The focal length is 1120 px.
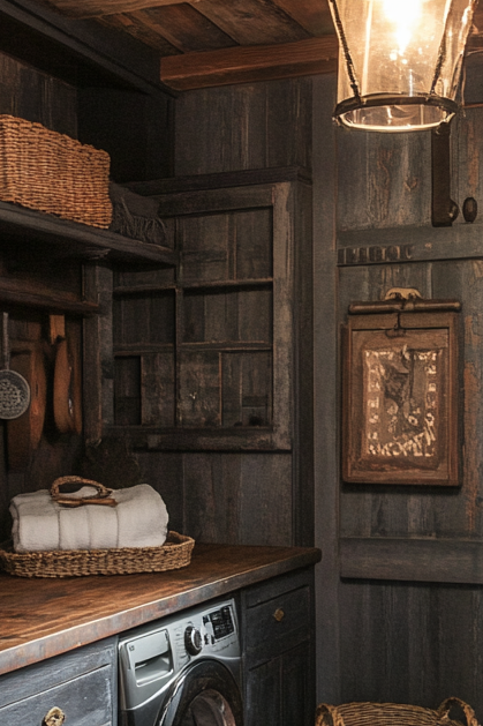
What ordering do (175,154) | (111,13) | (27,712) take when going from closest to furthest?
1. (27,712)
2. (111,13)
3. (175,154)

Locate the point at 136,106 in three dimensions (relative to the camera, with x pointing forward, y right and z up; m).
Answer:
(3.89, -0.35, 0.85)

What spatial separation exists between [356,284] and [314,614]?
1097mm

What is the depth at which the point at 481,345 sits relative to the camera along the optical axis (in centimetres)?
358

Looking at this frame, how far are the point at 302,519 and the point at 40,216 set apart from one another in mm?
1315

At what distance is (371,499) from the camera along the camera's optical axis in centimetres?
367

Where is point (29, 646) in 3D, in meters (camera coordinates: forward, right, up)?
(2.03, -0.39, -0.52)

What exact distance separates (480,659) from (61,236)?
1835 millimetres

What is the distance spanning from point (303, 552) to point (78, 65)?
1.69 meters

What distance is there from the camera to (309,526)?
146 inches

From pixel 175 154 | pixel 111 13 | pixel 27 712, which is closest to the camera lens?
pixel 27 712

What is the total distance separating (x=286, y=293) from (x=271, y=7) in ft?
2.80

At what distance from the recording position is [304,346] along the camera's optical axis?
3.74 meters

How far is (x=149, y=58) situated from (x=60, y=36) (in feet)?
1.79

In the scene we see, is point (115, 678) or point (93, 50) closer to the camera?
point (115, 678)

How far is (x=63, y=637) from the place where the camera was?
2.13 meters

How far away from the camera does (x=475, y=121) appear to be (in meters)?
3.65

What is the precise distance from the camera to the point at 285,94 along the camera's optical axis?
12.7ft

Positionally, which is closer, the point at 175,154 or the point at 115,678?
the point at 115,678

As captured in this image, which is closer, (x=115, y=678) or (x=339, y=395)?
(x=115, y=678)

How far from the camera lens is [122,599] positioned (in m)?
2.54

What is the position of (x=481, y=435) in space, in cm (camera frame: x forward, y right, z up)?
(356, 76, -23)

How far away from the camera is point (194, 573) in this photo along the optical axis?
2988 mm
